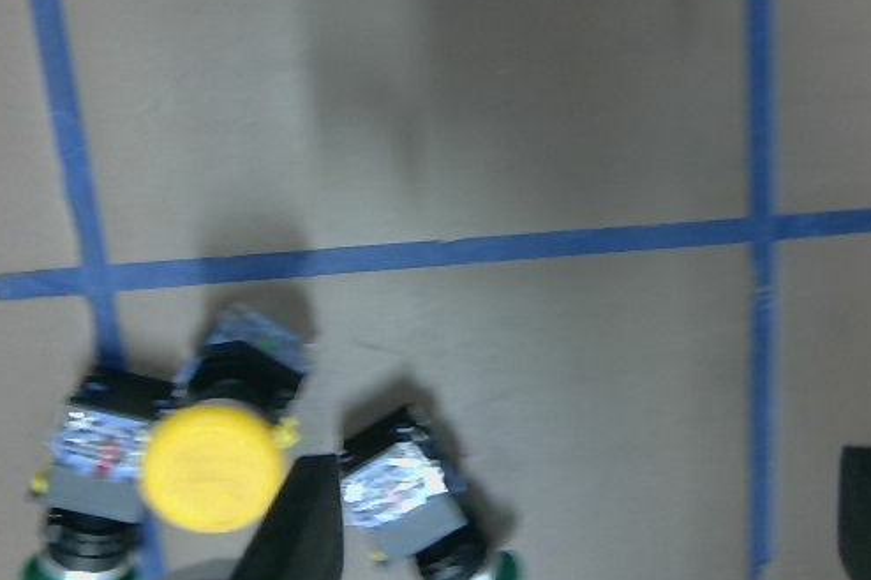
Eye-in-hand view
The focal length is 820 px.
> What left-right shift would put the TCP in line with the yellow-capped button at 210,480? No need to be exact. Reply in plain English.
Taken left-right from the claw, the yellow-capped button at 210,480 is located 10 centimetres to the left.
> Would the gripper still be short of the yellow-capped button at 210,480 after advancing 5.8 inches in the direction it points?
no
